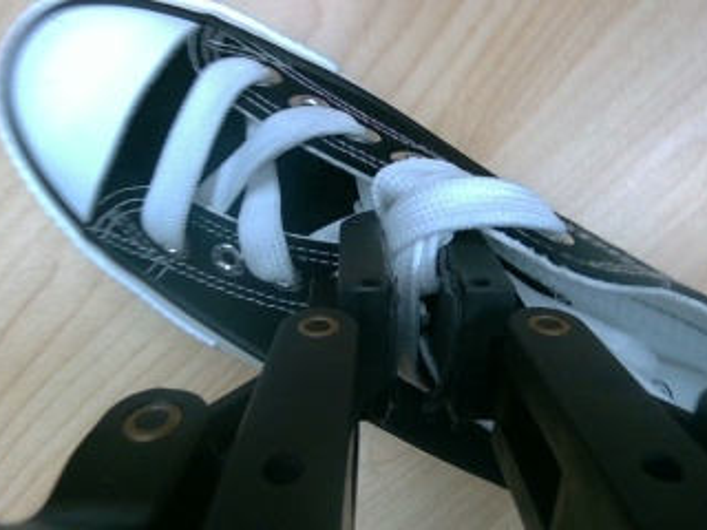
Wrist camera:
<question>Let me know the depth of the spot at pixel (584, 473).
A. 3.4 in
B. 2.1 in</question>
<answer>B. 2.1 in</answer>
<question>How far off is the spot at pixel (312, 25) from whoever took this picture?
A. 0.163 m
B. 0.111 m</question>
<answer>A. 0.163 m</answer>
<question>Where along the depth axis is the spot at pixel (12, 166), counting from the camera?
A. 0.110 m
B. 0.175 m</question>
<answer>B. 0.175 m</answer>
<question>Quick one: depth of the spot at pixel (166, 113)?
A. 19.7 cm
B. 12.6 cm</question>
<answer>B. 12.6 cm</answer>
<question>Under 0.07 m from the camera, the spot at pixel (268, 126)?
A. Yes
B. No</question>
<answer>B. No</answer>
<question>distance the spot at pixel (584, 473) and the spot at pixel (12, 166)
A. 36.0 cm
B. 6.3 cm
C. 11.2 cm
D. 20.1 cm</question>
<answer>D. 20.1 cm</answer>
